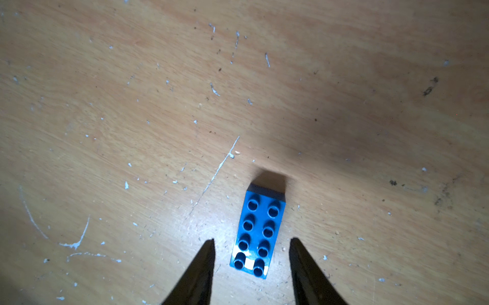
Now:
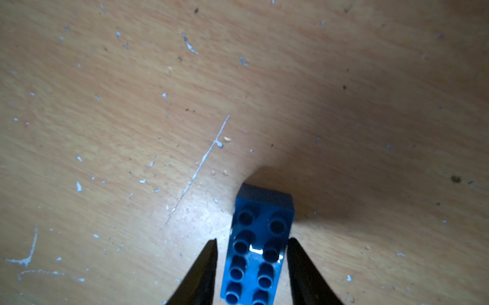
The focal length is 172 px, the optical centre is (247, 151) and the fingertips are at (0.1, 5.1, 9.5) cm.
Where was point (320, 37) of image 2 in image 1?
[298, 88]
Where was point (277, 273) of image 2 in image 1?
[272, 247]
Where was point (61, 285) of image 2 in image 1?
[101, 265]
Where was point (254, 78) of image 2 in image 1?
[256, 112]
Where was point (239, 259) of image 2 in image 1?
[245, 235]
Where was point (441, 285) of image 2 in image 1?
[392, 263]
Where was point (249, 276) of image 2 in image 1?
[252, 248]
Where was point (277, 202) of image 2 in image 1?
[273, 196]
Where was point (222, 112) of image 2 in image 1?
[235, 134]
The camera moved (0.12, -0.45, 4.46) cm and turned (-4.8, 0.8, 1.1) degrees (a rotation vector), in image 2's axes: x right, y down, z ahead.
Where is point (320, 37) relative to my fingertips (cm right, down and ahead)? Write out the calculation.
Same point in image 1: (298, 88)
Lens distortion: small
With the camera's turn undone = (298, 88) rotated by (4.8, -0.8, -1.1) degrees = (296, 70)
Disparity in y = 70 - 37 = 33 px
Pixels from centre = 70 - 151 = -81 px
Depth = (focal length * move down - pixels from centre * move ahead) / disparity = (172 * (-0.45) - (-81) * 4.46) / 33 = (-77.4 - (-361.26)) / 33 = 283.86 / 33 = 8.6 cm
Right of the camera ~ 3.7 cm
Down from the camera ~ -5.3 cm
From the fingertips = (right, down, depth) - fingertips = (3.7, -5.3, 8.6) - (0.1, 5.1, 9.5) = (3.6, -10.4, -0.9) cm
Between the fingers? no
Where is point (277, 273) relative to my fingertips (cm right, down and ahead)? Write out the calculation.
Same point in image 1: (272, 247)
Lens distortion: small
With the camera's turn undone = (272, 247) rotated by (4.8, -0.8, -1.1) degrees = (270, 228)
Disparity in y = 228 - 273 = -45 px
Pixels from centre = 228 - 151 = 77 px
Depth = (focal length * move down - pixels from centre * move ahead) / disparity = (172 * (-0.45) - 77 * 4.46) / (-45) = (-77.4 - 343.42) / (-45) = -420.82 / (-45) = 9.4 cm
Right of the camera ~ 1.7 cm
Down from the camera ~ 6.2 cm
From the fingertips = (right, down, depth) - fingertips = (1.7, 6.2, 9.4) - (0.1, 5.1, 9.5) = (1.6, 1.1, -0.1) cm
Between the fingers? yes
